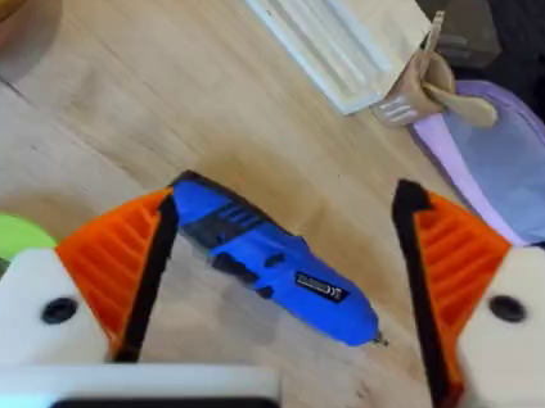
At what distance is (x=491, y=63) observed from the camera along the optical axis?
209.3 centimetres

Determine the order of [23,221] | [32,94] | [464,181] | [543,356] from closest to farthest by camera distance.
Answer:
[543,356]
[23,221]
[32,94]
[464,181]

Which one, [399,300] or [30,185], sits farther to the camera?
[399,300]

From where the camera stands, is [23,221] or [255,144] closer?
[23,221]

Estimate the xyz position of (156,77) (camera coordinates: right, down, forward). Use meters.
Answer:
(-0.089, -0.097, 0.358)

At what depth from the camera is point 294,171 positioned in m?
0.414

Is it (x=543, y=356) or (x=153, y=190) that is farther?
(x=153, y=190)

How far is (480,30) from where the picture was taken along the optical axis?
2009 millimetres

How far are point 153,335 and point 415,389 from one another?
0.263 m

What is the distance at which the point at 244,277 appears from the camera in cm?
33.3

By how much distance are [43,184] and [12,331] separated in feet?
0.712

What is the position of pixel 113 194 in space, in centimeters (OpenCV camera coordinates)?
(-11.1, -0.7, 32.8)

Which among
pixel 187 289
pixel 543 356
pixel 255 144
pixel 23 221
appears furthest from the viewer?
pixel 255 144

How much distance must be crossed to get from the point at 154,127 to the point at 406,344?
0.305 metres

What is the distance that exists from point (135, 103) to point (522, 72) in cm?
234.3

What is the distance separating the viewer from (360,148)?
1.511 ft

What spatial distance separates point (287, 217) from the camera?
40.2 centimetres

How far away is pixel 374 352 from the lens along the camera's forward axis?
0.429m

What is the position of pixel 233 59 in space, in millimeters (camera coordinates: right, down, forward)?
(-34, -124, 399)

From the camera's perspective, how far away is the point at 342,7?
403mm

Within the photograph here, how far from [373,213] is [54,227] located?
28.3 centimetres

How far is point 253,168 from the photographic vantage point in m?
0.392

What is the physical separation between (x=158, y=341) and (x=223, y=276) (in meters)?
0.066
